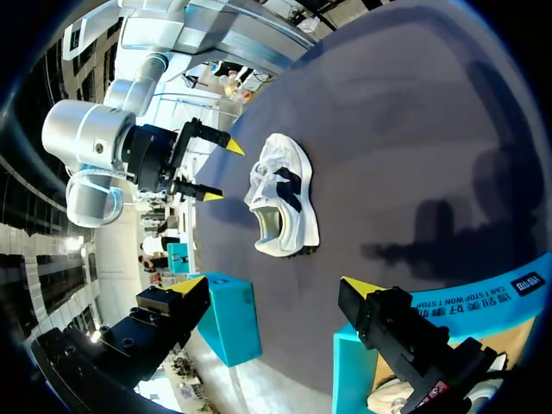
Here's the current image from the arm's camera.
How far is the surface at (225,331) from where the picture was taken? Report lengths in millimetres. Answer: approx. 459 mm
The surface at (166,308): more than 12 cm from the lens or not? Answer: no
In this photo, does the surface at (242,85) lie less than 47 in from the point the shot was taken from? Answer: no
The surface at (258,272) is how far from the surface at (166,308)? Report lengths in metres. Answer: approx. 0.496 m
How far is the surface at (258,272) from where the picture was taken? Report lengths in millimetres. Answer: approx. 534 mm
